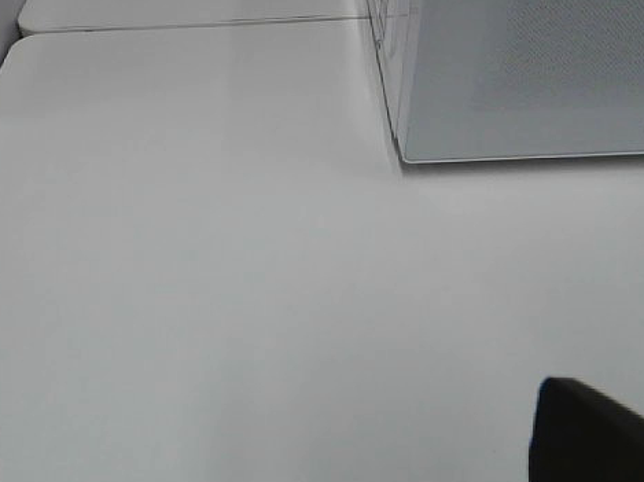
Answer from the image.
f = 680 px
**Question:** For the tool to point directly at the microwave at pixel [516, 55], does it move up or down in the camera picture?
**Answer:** Up

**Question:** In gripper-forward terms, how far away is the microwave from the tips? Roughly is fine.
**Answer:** About 13 inches

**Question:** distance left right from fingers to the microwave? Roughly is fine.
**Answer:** 7 inches right

